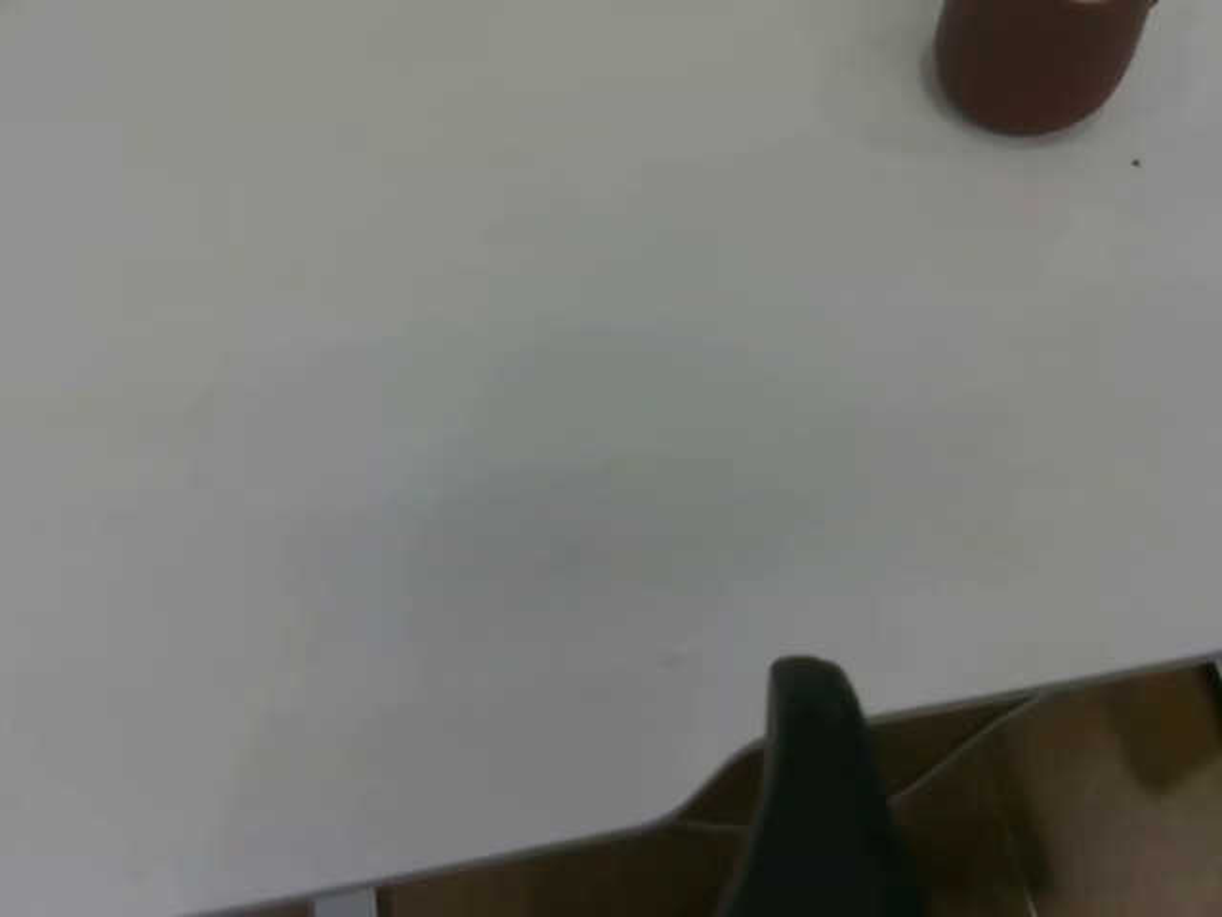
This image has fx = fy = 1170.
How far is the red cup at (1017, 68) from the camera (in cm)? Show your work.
Actual span ≈ 8.8 cm
Edges: (936, 68), (1127, 68)
Span in pixels = 1127 - 936 = 191 px
Distance = focal length * actual span / span in pixels = 1170 * 8.8 / 191 = 53.9 cm
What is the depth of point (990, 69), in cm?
55.4
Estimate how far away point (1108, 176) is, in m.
0.578
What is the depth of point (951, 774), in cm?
136.3
